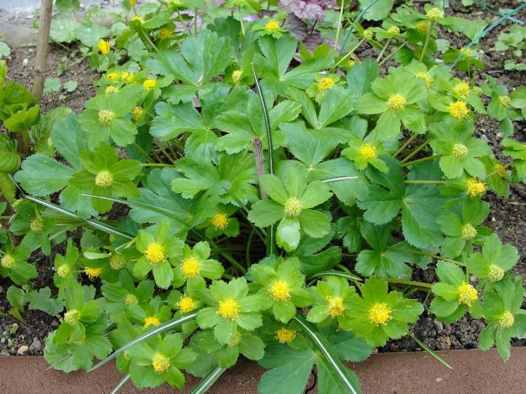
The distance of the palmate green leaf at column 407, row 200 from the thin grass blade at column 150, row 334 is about 0.207 m.
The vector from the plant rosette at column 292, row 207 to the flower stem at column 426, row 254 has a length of 0.116 m.
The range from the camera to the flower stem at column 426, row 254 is 0.411 m.
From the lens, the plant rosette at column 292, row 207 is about 0.364 m away.
